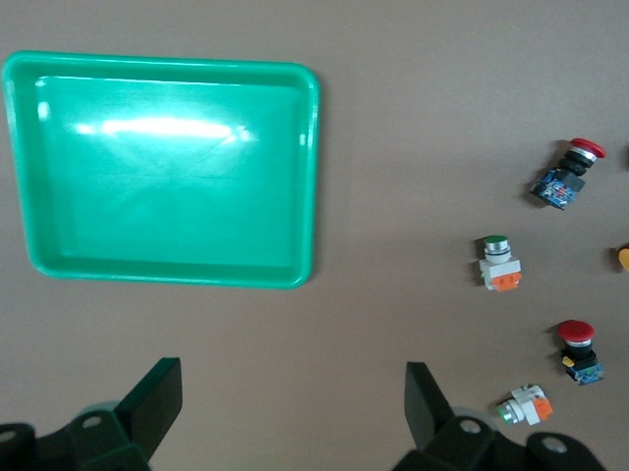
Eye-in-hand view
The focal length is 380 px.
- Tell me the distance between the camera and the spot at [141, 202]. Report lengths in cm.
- approximately 45.7 centimeters
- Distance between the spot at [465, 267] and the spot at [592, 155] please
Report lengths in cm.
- approximately 18.4 centimeters
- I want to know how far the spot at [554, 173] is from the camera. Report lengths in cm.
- approximately 42.9 centimeters
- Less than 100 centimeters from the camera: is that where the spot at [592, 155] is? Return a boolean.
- true
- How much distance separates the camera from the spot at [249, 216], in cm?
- approximately 46.2 centimeters
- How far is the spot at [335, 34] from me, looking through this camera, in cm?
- approximately 41.3 centimeters
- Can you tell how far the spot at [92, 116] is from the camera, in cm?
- approximately 43.1 centimeters
